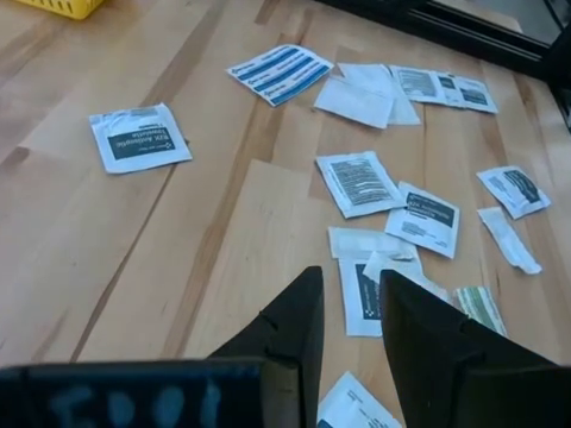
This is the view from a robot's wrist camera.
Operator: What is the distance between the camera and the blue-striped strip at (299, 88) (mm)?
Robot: 331
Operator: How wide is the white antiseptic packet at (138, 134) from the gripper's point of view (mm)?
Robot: 50
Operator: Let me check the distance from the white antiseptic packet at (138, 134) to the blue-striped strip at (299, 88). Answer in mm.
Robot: 141
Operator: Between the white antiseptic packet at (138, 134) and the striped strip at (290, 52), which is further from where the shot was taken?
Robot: striped strip
